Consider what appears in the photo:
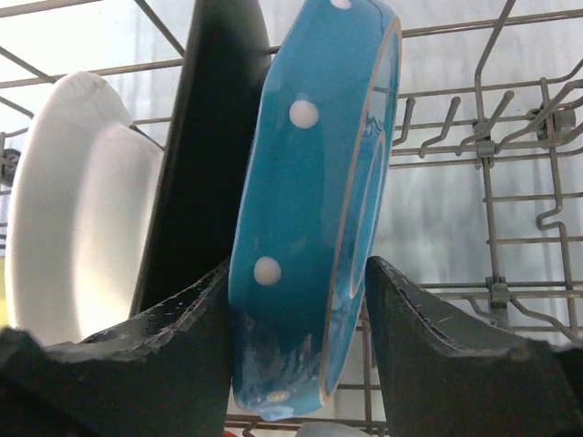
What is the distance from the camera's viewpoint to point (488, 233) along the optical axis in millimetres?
286

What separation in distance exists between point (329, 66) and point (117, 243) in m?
0.116

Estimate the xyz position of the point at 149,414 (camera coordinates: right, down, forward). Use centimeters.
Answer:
(-2.3, 3.2, 6.5)

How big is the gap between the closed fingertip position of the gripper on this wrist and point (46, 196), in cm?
10.0

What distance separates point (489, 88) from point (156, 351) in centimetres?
32.6

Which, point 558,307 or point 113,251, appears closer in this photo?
point 113,251

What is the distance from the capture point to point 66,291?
0.154 metres

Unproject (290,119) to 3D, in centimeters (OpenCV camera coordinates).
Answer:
(0.0, -2.6, 10.2)

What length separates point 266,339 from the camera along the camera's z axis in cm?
10.9

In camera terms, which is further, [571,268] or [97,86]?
[571,268]

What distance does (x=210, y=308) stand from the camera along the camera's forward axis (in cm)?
9.9

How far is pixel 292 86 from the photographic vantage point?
0.103m

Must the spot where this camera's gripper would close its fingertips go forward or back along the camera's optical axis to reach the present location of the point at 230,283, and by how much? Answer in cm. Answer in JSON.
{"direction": "back", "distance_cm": 4.1}

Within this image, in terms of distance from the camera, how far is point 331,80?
10.4 cm

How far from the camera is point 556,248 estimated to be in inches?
10.97

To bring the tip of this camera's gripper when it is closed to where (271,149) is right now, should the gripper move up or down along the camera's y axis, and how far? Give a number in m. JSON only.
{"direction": "up", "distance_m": 0.033}

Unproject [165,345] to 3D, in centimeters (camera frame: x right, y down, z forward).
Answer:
(-2.2, 2.2, 7.0)

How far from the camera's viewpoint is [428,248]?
301 millimetres

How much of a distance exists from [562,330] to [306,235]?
0.255m

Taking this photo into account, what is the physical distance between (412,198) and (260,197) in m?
0.233

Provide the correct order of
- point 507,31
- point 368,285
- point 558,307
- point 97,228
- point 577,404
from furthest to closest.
point 507,31, point 558,307, point 97,228, point 368,285, point 577,404

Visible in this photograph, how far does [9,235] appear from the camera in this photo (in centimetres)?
14.2

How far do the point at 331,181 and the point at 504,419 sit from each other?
0.217 feet

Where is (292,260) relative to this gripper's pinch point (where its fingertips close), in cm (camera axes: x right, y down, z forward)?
(-0.4, -0.5, -4.7)

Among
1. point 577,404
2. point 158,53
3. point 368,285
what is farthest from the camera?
point 158,53

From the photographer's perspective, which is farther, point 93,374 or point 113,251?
point 113,251

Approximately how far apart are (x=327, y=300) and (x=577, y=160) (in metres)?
0.281
